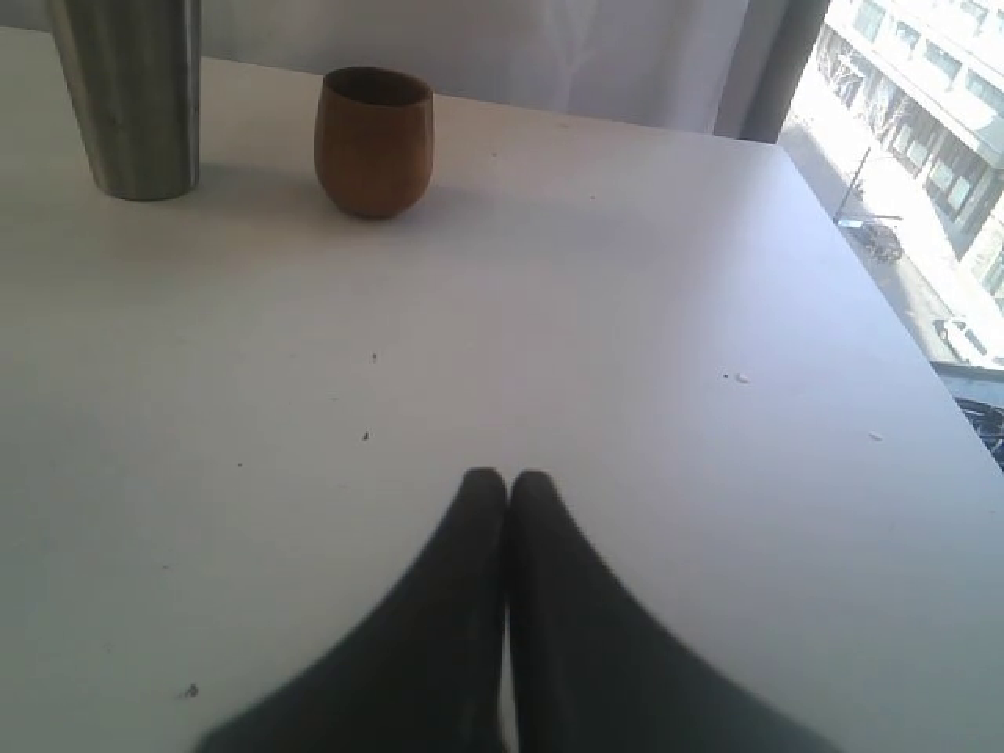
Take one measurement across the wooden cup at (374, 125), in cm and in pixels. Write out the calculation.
True size ≈ 9.7 cm
Edges: (374, 68), (374, 218)
Size in the image = 218 - 68 = 150 px
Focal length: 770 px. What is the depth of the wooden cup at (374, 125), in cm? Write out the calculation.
Depth = focal length × true size / size in the image = 770 × 9.7 / 150 = 49.8 cm
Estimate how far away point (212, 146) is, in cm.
55.0
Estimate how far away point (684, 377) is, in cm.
41.0
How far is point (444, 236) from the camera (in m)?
0.50
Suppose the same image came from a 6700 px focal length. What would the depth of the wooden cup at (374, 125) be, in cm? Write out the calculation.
Depth = focal length × true size / size in the image = 6700 × 9.7 / 150 = 433.3 cm
